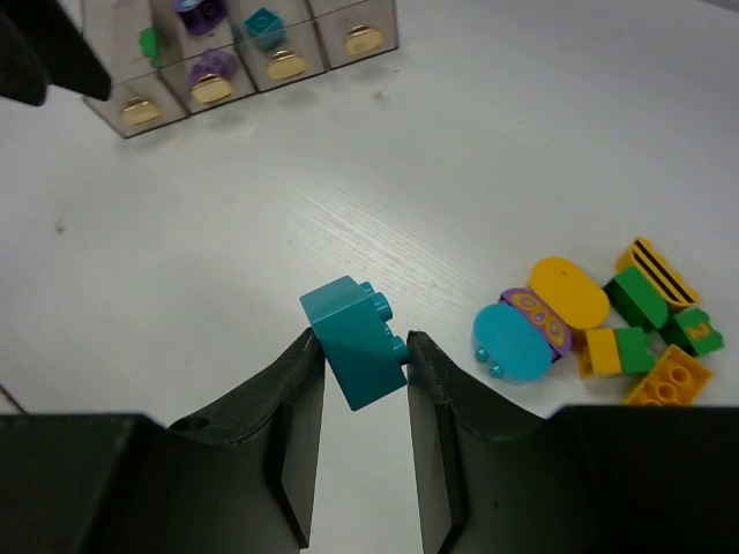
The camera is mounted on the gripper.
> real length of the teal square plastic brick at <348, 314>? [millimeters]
approximately 39 mm
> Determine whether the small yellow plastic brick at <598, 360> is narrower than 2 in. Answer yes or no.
yes
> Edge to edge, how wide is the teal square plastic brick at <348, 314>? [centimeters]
approximately 2.0 cm
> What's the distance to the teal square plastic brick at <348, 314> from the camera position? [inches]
approximately 5.2 in
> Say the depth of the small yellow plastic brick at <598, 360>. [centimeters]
approximately 31.4 cm
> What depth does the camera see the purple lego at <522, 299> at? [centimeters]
approximately 33.7 cm
